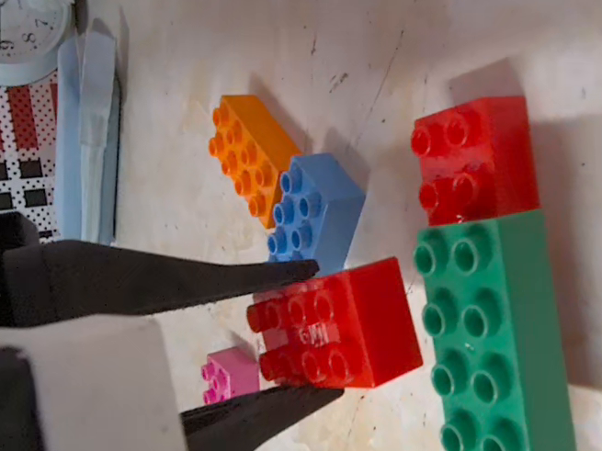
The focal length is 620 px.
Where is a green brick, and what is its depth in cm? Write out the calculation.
Position in the image: (499, 344)
Opposite edges: (435, 359), (561, 341)
Apparent size = sqrt((561 - 435)^2 + (359 - 341)^2) = 127 px
Actual size ≈ 3.5 cm
Distance = focal length * actual size / apparent size = 620 * 3.5 / 127 = 17.1 cm
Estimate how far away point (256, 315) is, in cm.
21.3
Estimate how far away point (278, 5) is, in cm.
29.3
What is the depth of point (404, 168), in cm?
24.0
